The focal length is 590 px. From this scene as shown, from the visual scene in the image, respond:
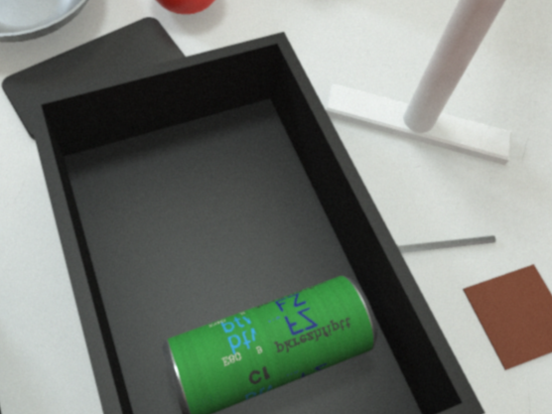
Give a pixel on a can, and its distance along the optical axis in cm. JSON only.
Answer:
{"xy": [269, 346], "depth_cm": 37.2}

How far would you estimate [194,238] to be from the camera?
455 millimetres

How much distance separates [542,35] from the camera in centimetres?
58.4

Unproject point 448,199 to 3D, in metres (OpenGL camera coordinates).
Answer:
(0.141, 0.007, -0.493)

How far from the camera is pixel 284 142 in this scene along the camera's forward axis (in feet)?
1.64

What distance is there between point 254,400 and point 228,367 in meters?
0.06

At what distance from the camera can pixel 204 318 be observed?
0.43 m

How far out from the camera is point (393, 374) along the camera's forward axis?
0.42 meters

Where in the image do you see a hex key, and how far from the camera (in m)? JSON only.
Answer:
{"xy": [447, 243], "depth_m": 0.469}

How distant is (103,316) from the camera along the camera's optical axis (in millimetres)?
397

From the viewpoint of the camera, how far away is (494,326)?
0.45m

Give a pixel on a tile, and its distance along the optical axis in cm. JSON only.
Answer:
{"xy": [520, 317], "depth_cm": 45.2}

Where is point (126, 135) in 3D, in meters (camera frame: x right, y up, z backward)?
(-0.123, 0.059, -0.484)

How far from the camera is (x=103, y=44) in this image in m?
0.52
